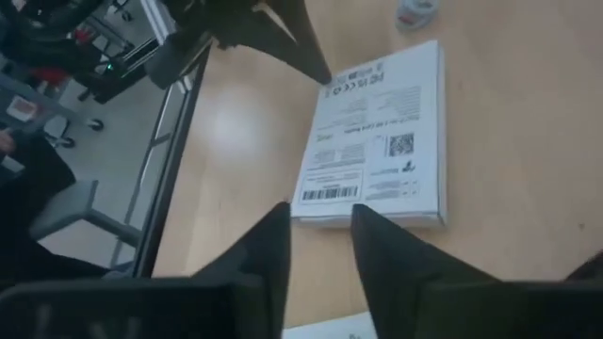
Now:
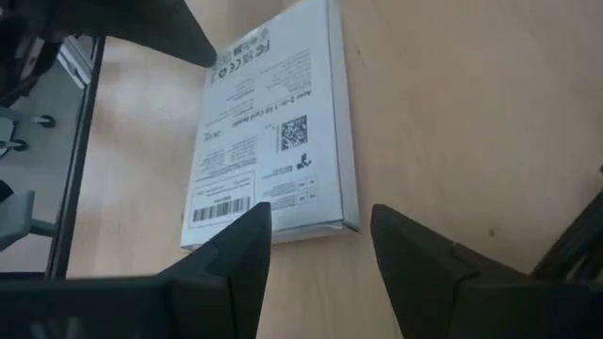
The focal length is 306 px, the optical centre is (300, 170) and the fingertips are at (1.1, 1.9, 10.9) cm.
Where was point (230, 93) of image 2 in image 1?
[343, 108]
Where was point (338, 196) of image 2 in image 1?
[436, 195]
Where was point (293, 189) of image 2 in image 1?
[397, 186]
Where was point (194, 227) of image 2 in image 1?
[303, 204]
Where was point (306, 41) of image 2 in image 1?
[417, 79]
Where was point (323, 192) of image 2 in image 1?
[423, 191]
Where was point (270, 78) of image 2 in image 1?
[382, 102]
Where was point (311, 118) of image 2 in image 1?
[417, 136]
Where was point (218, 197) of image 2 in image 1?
[327, 184]
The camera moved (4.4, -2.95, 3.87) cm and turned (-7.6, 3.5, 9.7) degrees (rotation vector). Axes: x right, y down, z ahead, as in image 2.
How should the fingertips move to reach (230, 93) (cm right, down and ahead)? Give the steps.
In image 1: (343, 108)
Lens distortion: small
With the camera's turn undone = (343, 108) rotated by (7.6, -3.5, -9.7) degrees = (311, 60)
Disparity in x = 311 - 230 = 81 px
Pixels from centre = 311 - 300 = 11 px
Depth = (focal length × move right - pixels from centre × move ahead) / disparity = (306 × 4.4 - 11 × 3.87) / 81 = (1346.4 - 42.57) / 81 = 1303.83 / 81 = 16.1 cm
Right of the camera = (x - centre x) × depth / focal length = (230 - 300) × 16.1 / 306 = -3.7 cm
Down from the camera = (y - centre y) × depth / focal length = (93 - 170) × 16.1 / 306 = -4.1 cm
From the fingertips = (right, down, depth) - fingertips = (-3.7, -4.1, 16.1) - (1.1, 1.9, 10.9) = (-4.8, -6.0, 5.2) cm
Is that point where the fingertips would close? no
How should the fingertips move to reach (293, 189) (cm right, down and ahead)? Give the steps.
In image 1: (397, 186)
Lens distortion: small
With the camera's turn undone = (397, 186) rotated by (7.6, -3.5, -9.7) degrees = (375, 131)
Disparity in x = 375 - 293 = 82 px
Pixels from centre = 375 - 300 = 75 px
Depth = (focal length × move right - pixels from centre × move ahead) / disparity = (306 × 4.4 - 75 × 3.87) / 82 = (1346.4 - 290.25) / 82 = 1056.15 / 82 = 12.9 cm
Right of the camera = (x - centre x) × depth / focal length = (293 - 300) × 12.9 / 306 = -0.3 cm
Down from the camera = (y - centre y) × depth / focal length = (189 - 170) × 12.9 / 306 = 0.8 cm
From the fingertips = (right, down, depth) - fingertips = (-0.3, 0.8, 12.9) - (1.1, 1.9, 10.9) = (-1.4, -1.1, 2.0) cm
Is that point where the fingertips would close? no
